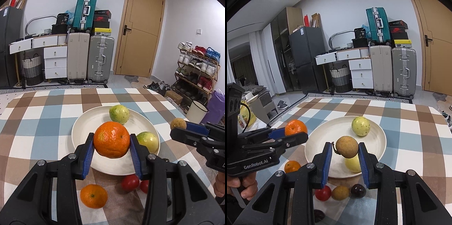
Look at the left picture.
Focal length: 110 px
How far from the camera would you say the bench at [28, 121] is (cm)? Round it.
26 cm
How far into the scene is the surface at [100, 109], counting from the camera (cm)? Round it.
33 cm
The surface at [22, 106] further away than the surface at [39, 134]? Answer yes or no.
yes
